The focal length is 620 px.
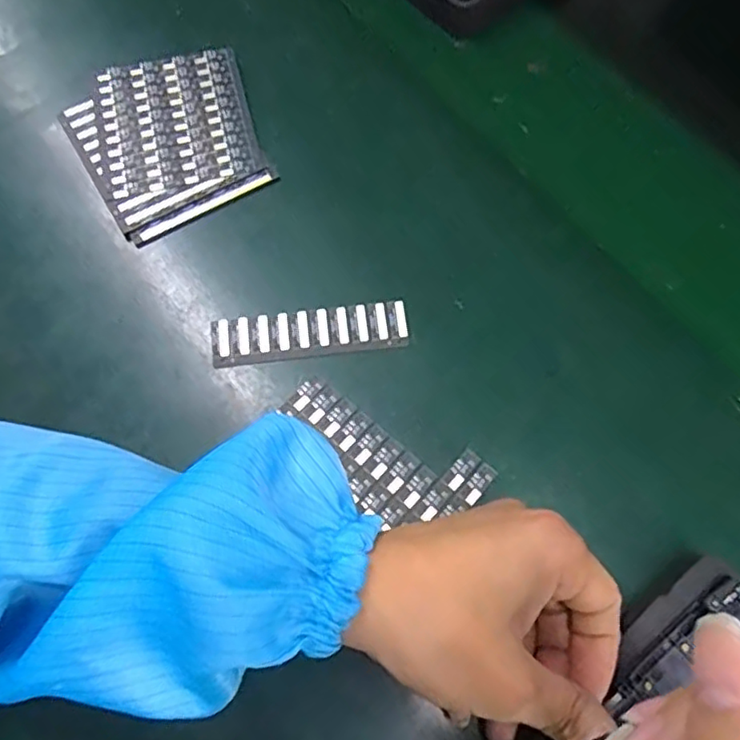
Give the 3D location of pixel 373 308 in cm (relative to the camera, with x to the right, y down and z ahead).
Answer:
(0.2, -3.2, 32.9)

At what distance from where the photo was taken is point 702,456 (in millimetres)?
301

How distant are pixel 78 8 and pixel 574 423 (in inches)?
16.36

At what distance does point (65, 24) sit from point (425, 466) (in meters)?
0.377

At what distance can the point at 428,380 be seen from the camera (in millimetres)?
314

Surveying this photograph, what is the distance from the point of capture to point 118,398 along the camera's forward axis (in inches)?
12.38

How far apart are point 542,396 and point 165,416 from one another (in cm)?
18.8

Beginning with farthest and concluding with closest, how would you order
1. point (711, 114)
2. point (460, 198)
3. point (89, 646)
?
point (711, 114) > point (460, 198) > point (89, 646)

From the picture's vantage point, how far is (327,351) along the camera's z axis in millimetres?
322

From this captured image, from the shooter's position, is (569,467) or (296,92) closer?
(569,467)

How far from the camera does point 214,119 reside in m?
0.378

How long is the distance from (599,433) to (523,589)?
11.8 centimetres

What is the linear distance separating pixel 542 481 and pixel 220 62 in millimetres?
321

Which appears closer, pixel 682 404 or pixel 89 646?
pixel 89 646

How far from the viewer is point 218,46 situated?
1.343 feet

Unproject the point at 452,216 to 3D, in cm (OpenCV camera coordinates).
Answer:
(4.7, -8.8, 35.8)

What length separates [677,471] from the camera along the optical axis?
11.72 inches

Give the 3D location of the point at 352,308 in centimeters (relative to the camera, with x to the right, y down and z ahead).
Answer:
(-0.9, -3.2, 32.8)

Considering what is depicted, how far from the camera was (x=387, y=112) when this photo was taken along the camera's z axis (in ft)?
1.258

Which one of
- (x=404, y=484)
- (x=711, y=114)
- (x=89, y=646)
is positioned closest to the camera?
(x=89, y=646)

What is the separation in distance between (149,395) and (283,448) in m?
0.116

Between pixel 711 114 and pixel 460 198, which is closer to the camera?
pixel 460 198

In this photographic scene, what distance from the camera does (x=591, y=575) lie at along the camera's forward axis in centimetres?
22.8
